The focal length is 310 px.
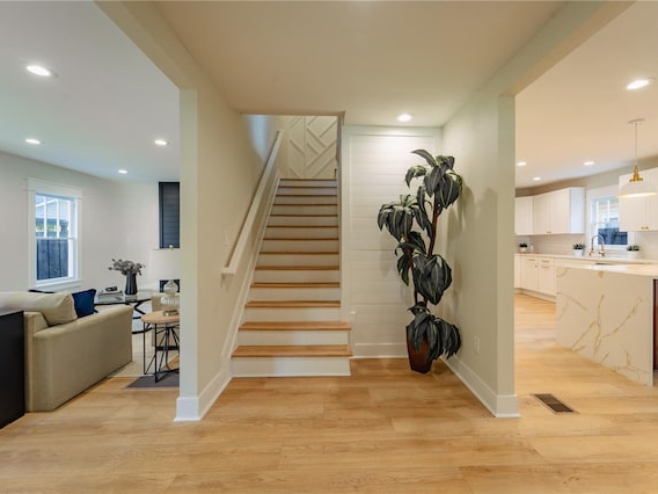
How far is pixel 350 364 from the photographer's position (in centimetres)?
309

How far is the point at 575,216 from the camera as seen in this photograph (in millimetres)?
5905

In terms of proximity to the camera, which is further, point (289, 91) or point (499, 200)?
point (289, 91)

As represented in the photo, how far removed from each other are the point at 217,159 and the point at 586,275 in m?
3.87

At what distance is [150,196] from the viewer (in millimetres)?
6908

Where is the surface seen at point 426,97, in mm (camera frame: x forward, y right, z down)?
(2647, 840, -1270)

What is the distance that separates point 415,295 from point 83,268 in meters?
6.05

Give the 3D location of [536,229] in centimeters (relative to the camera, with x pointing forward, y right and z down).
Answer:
(678, 462, -40)

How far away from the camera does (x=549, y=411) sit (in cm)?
221

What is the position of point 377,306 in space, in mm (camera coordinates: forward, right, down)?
(3309, 516, 632)

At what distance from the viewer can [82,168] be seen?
559cm

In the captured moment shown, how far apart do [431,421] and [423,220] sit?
1.59m

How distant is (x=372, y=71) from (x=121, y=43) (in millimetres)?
1663

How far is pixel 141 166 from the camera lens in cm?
548

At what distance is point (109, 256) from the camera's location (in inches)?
253

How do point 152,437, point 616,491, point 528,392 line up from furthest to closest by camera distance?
point 528,392
point 152,437
point 616,491

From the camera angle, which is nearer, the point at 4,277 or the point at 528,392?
the point at 528,392

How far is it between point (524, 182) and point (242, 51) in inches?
256

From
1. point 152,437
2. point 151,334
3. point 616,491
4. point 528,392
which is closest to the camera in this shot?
point 616,491

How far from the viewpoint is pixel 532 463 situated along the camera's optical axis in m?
1.70

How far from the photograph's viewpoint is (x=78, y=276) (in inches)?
230

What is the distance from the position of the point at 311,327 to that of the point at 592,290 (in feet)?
9.64

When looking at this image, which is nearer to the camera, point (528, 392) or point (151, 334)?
point (528, 392)
